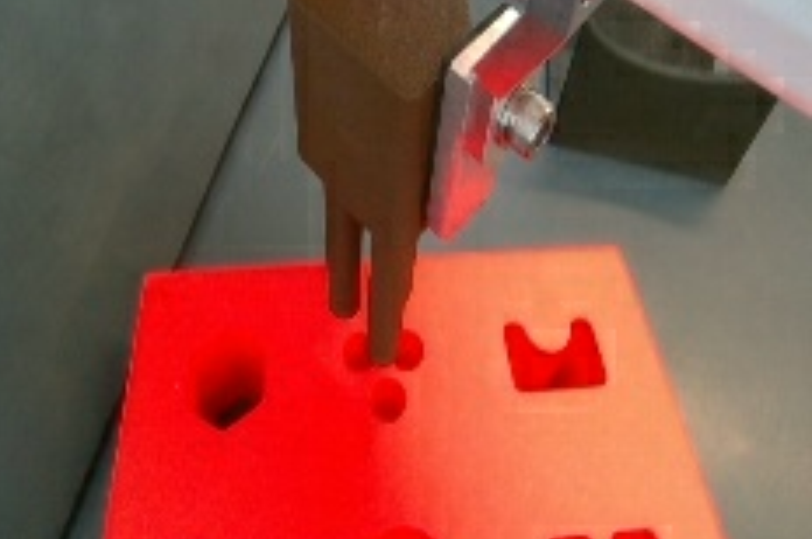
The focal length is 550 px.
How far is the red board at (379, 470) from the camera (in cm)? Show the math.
True size ≈ 22.8 cm
Edges: (117, 470), (698, 470)
Size in the image = 698 - 117 = 581 px
Depth = focal length · true size / size in the image = 550 · 22.8 / 581 = 21.6 cm
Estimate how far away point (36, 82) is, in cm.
26.9
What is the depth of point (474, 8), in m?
0.452
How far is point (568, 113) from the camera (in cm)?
36.0
